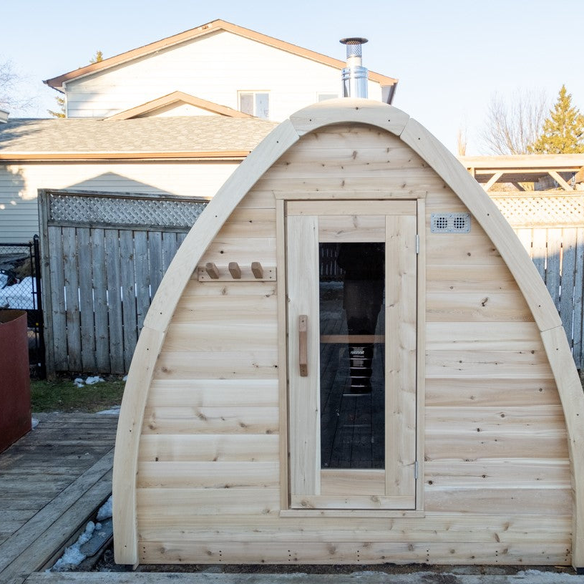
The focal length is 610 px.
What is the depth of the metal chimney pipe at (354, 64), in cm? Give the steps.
Endpoints: (354, 36), (354, 98)
Actual size ≈ 37.6 cm
Size in pixels = 98 − 36 = 62 px
Depth = focal length × actual size ÷ size in pixels = 610 × 37.6 ÷ 62 = 369.9 cm
